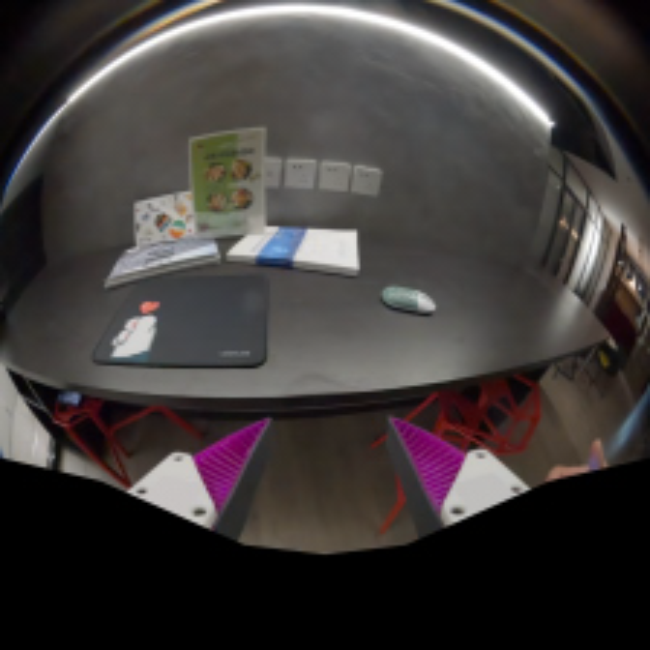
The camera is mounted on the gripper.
Prompt: What distance is there between pixel <192, 213> and the dark table located at <349, 343>?
Response: Roughly 0.576 metres

Prompt: distance camera the dark table located at <349, 343>
Response: Roughly 0.370 metres

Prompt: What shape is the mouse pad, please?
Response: The mouse pad is rectangular with rounded corners.

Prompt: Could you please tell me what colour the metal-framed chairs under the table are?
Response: The chairs are red.

Prompt: If you measured from the camera, would pixel <242, 404> or pixel <192, 213> be closer?
Response: Pixel <242, 404>

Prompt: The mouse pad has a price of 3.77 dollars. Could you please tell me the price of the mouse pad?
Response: The price of the mouse pad is 3.77 dollars.

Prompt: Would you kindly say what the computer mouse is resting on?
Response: The computer mouse is on the table.

Prompt: What's the depth of pixel <143, 175> in this frame?
Response: Roughly 0.520 metres

